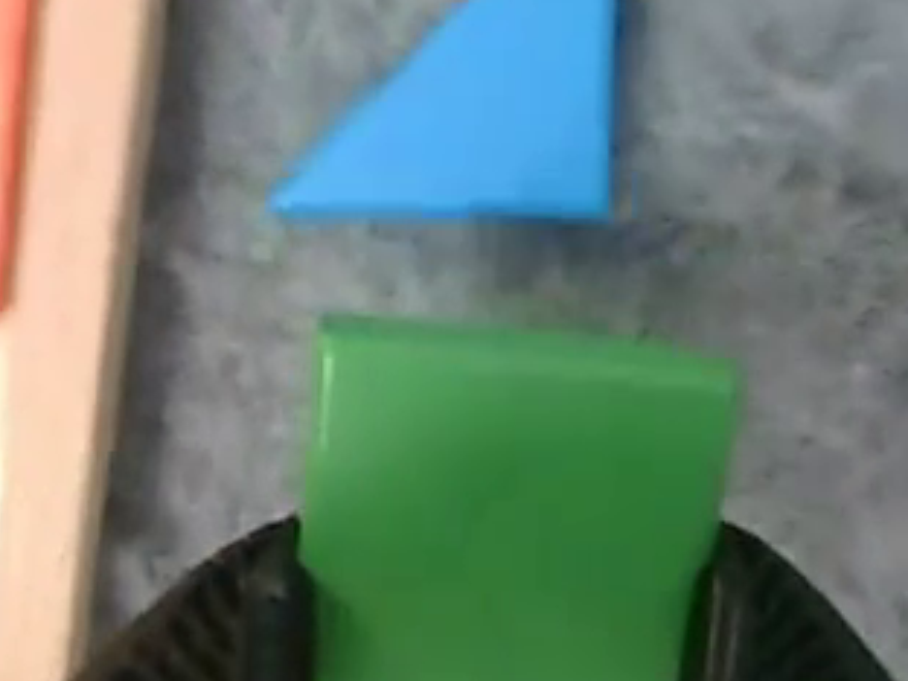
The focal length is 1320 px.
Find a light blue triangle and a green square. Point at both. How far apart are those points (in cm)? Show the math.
Light blue triangle: pixel (493, 80), depth ~ 12.8 cm
Green square: pixel (510, 528), depth ~ 11.5 cm
Difference in the image plane ~ 4.2 cm
Depth difference = 12.8 - 11.5 = 1.3 cm
Distance = sqrt(difference in the image plane**2 + depth difference**2) = sqrt(4.2**2 + 1.3**2) = 4.4 cm
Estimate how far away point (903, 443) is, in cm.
14.6
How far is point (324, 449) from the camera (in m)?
0.11
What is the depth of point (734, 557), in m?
0.12
